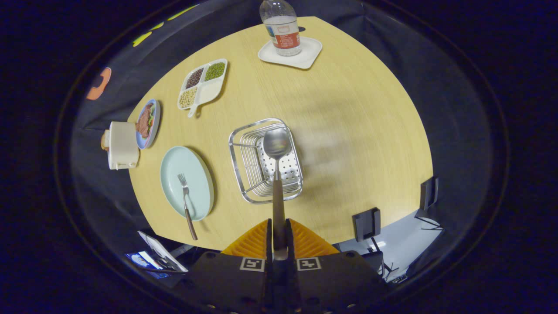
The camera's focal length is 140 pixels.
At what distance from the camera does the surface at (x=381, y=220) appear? 219 millimeters
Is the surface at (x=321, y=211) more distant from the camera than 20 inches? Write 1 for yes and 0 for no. 0
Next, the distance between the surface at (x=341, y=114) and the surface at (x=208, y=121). 289 millimeters
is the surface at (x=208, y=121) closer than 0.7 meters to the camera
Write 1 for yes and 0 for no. 1
